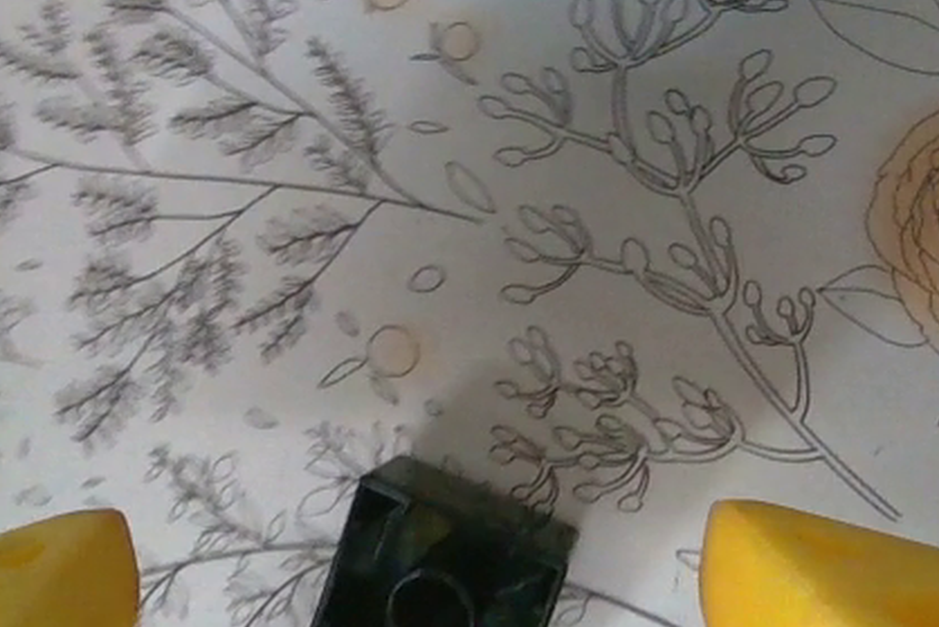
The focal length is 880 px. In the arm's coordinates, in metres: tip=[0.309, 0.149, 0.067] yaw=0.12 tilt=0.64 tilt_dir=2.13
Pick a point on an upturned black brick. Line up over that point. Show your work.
Upturned black brick: at (436, 610)
Going straight down, the gripper lands at: (493, 492)
Offset right in the picture ≈ -0.007 m
Offset up in the picture ≈ -0.015 m
Picture right, in the arm's axes = (cos(yaw), sin(yaw)) = (cos(0.12), sin(0.12)) = (0.993, 0.120)
Picture up, in the arm's axes = (-sin(yaw), cos(yaw)) = (-0.120, 0.993)
Move = offset right × picture right + offset up × picture up = -0.007 × (0.993, 0.120) + (-0.015) × (-0.120, 0.993) = (-0.005, -0.016) m
Target = tip + move = (0.309, 0.149) + (-0.005, -0.016) = (0.304, 0.133) m
Distance to move = √((-0.005)² + (-0.016)²) = 0.017 m
Lined up before moving (within 0.02 m)? 0.017 < 0.02, so yes
